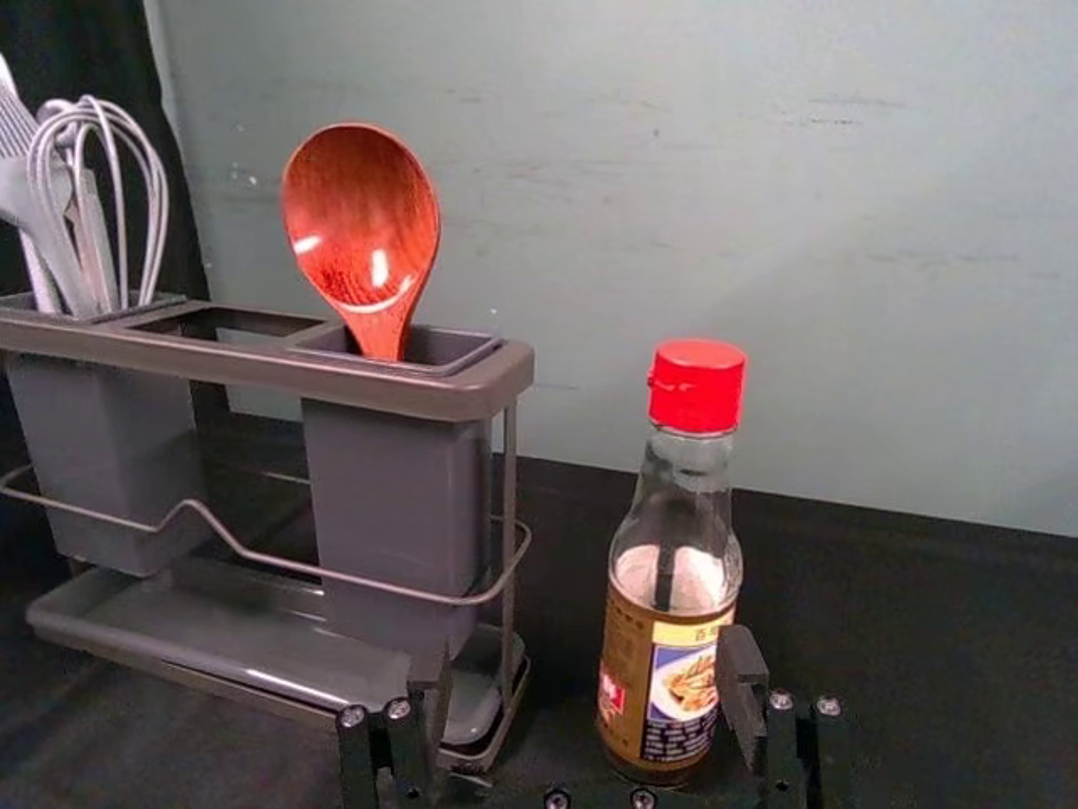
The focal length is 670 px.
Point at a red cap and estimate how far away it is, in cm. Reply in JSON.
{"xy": [698, 375], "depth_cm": 19.7}
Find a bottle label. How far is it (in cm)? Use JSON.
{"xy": [657, 669], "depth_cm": 22.6}
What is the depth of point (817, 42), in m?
0.626
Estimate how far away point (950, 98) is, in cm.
61.5
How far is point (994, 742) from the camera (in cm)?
27.8
